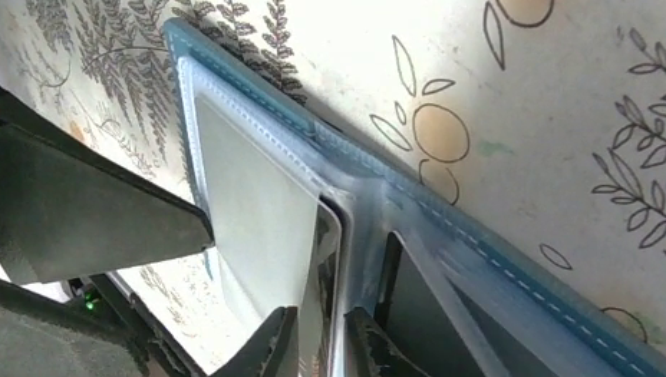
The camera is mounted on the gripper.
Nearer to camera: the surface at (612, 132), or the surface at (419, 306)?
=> surface at (612, 132)
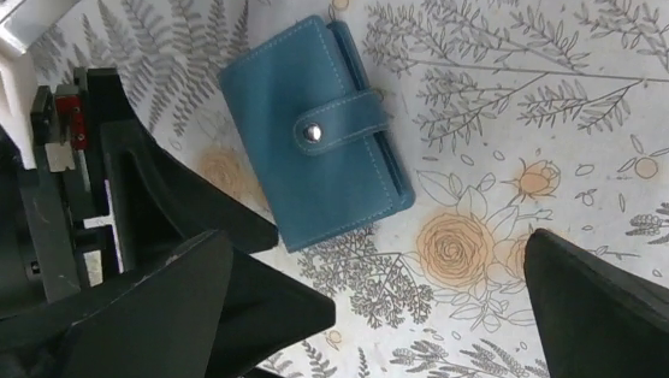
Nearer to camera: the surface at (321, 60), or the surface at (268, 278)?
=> surface at (268, 278)
